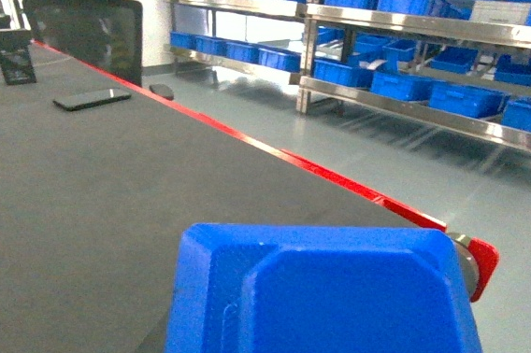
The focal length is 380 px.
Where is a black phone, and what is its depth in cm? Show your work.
Pixel: (93, 98)
Edges: (57, 106), (128, 92)
Span in the image = √((128 - 57)² + (106 - 92)²) = 72 px
True span ≈ 17.2 cm
Depth = focal length × true span / span in the image = 380 × 17.2 / 72 = 90.8 cm
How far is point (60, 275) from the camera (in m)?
0.392
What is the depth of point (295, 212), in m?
0.526
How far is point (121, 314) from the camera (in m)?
0.351
